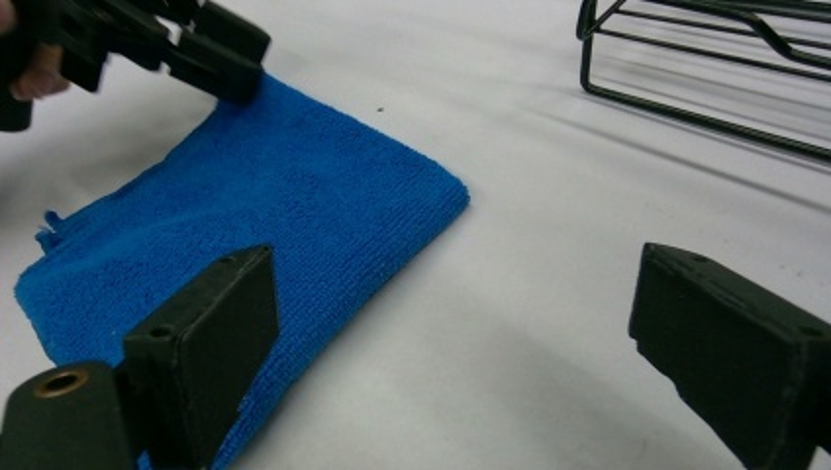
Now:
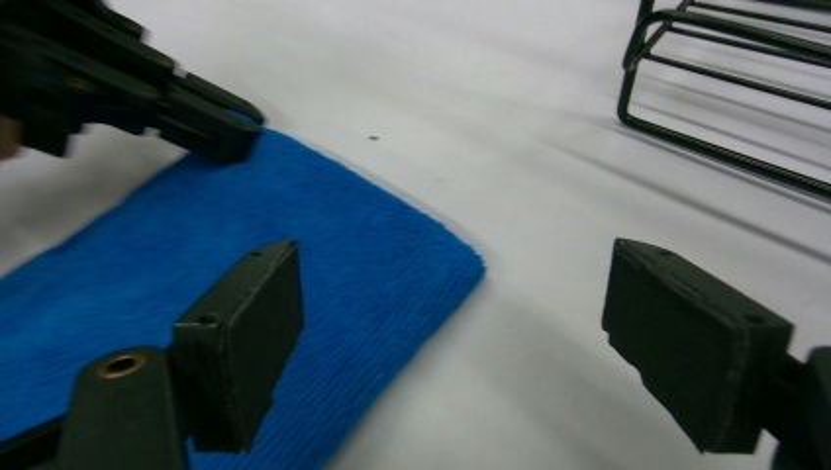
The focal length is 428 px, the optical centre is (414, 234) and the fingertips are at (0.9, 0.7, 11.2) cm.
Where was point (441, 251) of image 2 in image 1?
[434, 180]
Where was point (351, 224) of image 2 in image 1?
[361, 161]
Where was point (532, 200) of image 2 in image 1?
[510, 150]
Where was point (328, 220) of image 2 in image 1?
[341, 160]
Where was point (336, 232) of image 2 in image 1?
[349, 172]
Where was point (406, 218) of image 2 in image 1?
[407, 155]
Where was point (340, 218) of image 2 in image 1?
[351, 157]
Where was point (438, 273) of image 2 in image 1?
[431, 195]
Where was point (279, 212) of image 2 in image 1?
[300, 158]
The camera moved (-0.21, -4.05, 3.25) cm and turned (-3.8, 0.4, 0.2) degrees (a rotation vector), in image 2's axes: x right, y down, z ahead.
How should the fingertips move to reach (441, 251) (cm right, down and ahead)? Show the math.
Match in image 1: (434, 180)
Lens distortion: small
With the camera's turn undone = (434, 180) rotated by (3.8, -0.4, -0.2) degrees = (431, 151)
Parallax in y = 151 - 251 = -100 px
Pixels from centre = 151 - 234 = -83 px
Depth = (focal length * move down - pixels from centre * move ahead) / parallax = (428 * (-4.05) - (-83) * 3.25) / (-100) = (-1733.4 - (-269.75)) / (-100) = -1463.65 / (-100) = 14.6 cm
Right of the camera = (x - centre x) * depth / focal length = (441 - 414) * 14.6 / 428 = 0.9 cm
Down from the camera = (y - centre y) * depth / focal length = (251 - 234) * 14.6 / 428 = 0.6 cm
Offset = (right, down, depth) - fingertips = (0.9, 0.6, 14.6) - (0.9, 0.7, 11.2) = (0.0, -0.1, 3.4) cm
Would the fingertips close on that exact spot? no
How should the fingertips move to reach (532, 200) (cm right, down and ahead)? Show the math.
Match in image 1: (510, 150)
Lens distortion: small
With the camera's turn undone = (510, 150) rotated by (3.8, -0.4, -0.2) degrees = (508, 120)
Parallax in y = 120 - 200 = -80 px
Pixels from centre = 120 - 234 = -114 px
Depth = (focal length * move down - pixels from centre * move ahead) / parallax = (428 * (-4.05) - (-114) * 3.25) / (-80) = (-1733.4 - (-370.5)) / (-80) = -1362.9 / (-80) = 17.0 cm
Right of the camera = (x - centre x) * depth / focal length = (532 - 414) * 17.0 / 428 = 4.7 cm
Down from the camera = (y - centre y) * depth / focal length = (200 - 234) * 17.0 / 428 = -1.4 cm
Offset = (right, down, depth) - fingertips = (4.7, -1.4, 17.0) - (0.9, 0.7, 11.2) = (3.8, -2.1, 5.8) cm
Would the fingertips close on that exact spot? no
